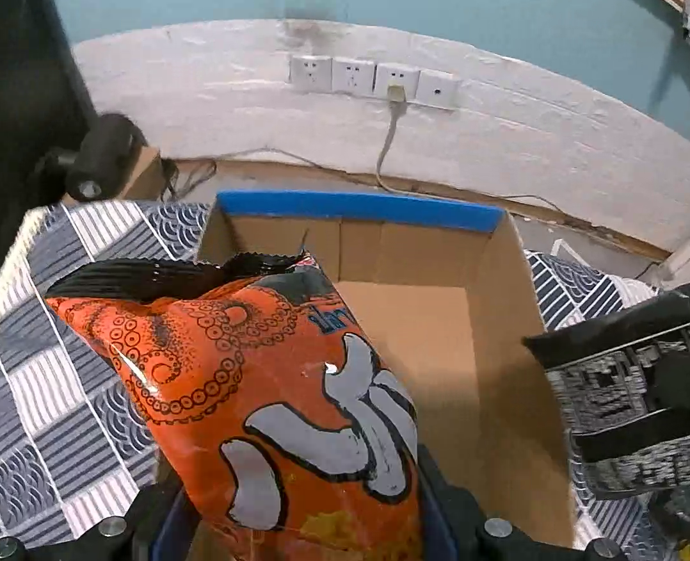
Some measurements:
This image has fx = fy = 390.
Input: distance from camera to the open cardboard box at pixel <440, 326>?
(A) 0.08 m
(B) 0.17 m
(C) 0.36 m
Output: C
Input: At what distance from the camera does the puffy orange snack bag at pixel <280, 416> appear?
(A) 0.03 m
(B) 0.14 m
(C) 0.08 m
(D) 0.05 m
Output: C
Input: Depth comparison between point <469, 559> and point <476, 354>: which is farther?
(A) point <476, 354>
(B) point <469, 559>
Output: A
